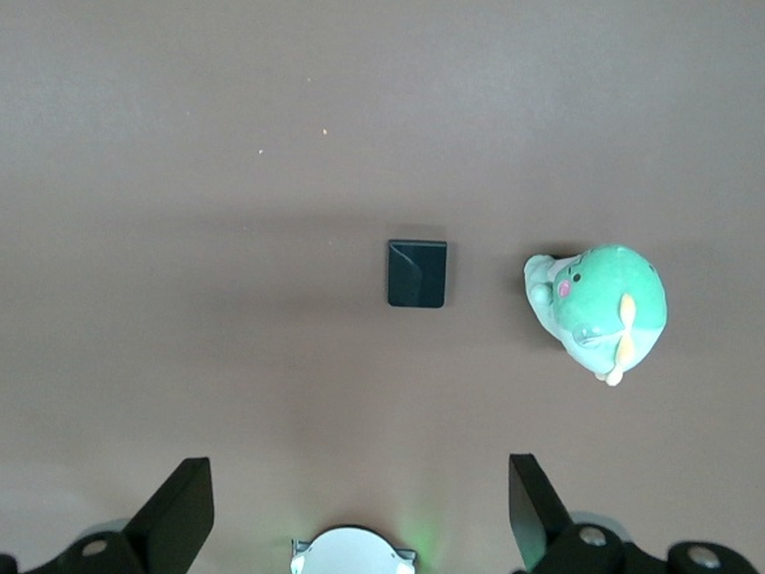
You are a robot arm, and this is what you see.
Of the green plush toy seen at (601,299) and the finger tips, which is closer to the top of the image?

The green plush toy seen at (601,299)

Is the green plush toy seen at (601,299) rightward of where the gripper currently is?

Yes

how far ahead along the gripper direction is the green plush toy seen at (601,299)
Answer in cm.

28.8

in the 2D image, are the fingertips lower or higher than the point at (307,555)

Higher

